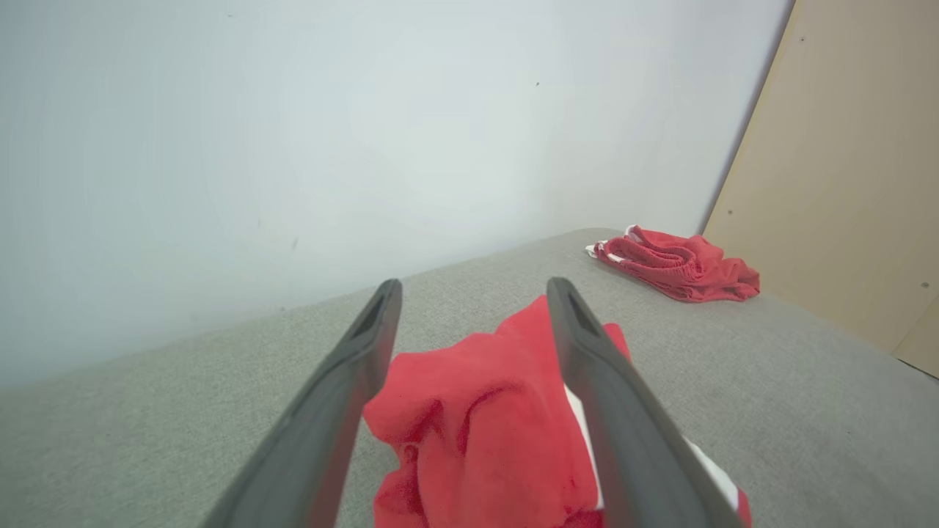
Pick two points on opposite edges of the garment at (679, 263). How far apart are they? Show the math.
Real size ≈ 17.4 cm
Edges: (624, 235), (747, 298)
Size in pixels = √((747 − 624)² + (298 − 235)²) = 138 px
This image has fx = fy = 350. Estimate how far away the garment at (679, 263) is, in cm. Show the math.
Distance from the camera = focal length × real size ÷ size in pixels = 350 × 17.4 ÷ 138 = 44.1 cm
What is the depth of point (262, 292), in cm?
44.8
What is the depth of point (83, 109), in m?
0.286
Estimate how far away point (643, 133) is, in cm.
79.9
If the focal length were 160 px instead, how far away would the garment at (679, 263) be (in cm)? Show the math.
Distance from the camera = focal length × real size ÷ size in pixels = 160 × 17.4 ÷ 138 = 20.2 cm
